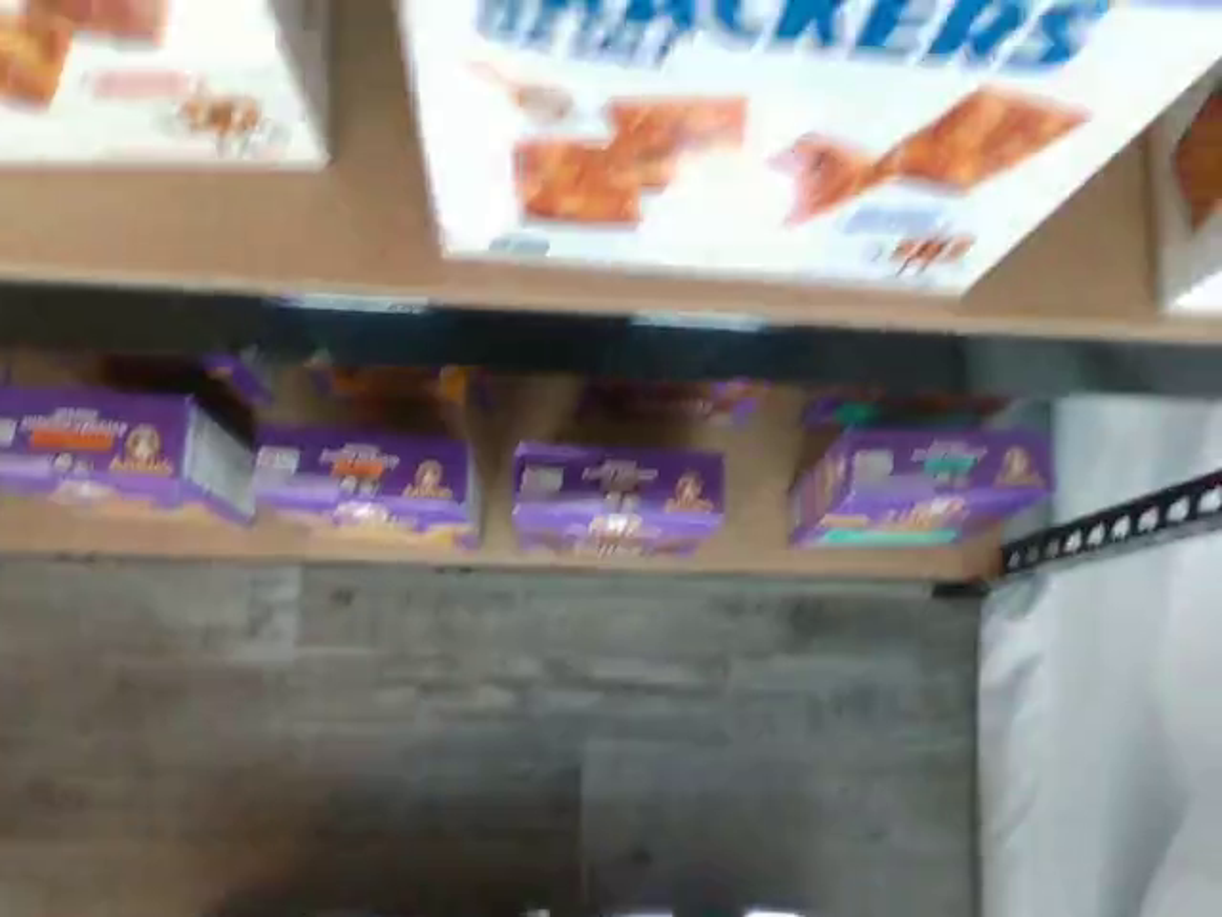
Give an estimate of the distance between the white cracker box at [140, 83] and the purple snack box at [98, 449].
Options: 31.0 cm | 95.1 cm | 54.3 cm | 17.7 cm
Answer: 54.3 cm
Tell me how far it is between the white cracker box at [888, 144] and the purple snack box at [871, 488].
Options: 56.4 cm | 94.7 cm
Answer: 56.4 cm
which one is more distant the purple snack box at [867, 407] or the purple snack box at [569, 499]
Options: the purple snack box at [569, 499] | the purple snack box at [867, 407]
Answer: the purple snack box at [867, 407]
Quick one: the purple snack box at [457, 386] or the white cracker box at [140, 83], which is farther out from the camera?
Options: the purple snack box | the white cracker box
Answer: the purple snack box
